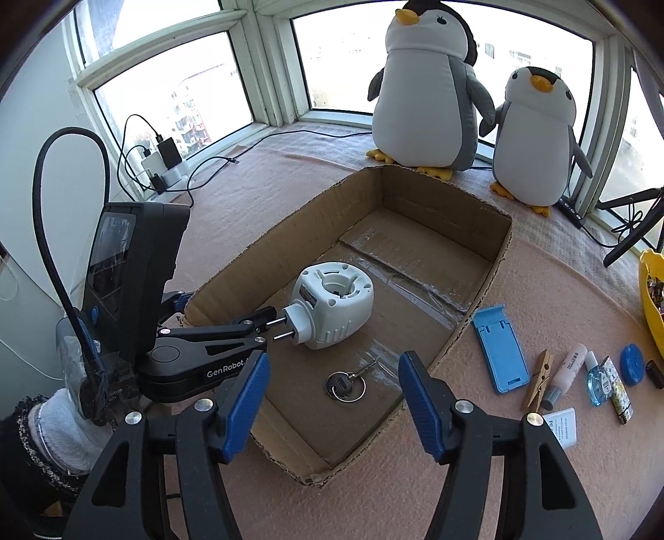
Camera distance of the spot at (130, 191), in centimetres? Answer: 38.3
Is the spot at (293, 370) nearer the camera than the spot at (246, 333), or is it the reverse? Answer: spot at (246, 333)
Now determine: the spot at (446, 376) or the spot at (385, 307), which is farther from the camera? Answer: spot at (385, 307)
